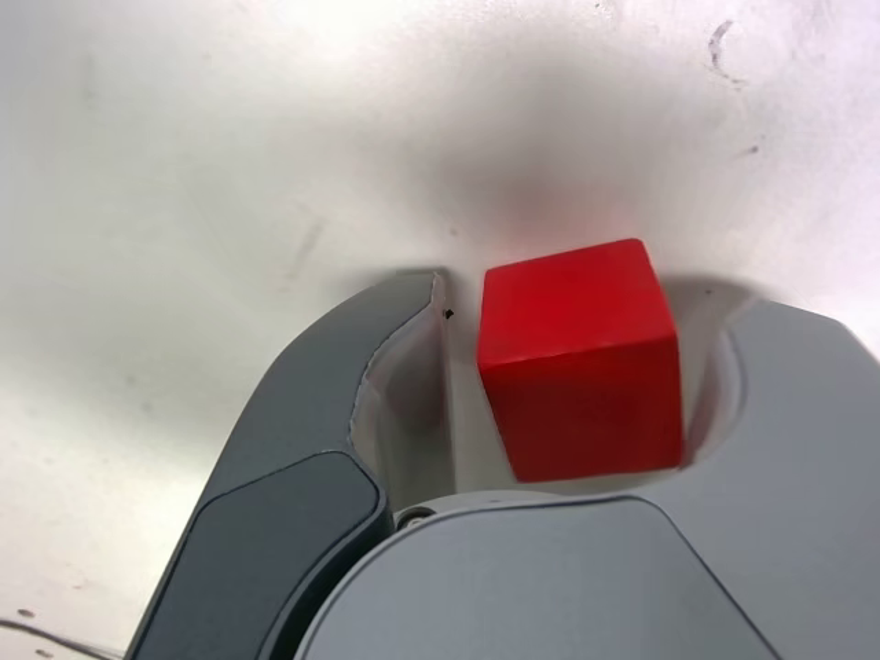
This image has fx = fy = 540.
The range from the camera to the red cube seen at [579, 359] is 10.5 centimetres.
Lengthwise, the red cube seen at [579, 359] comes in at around 5.4 centimetres.
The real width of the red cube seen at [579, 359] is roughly 3.8 centimetres.
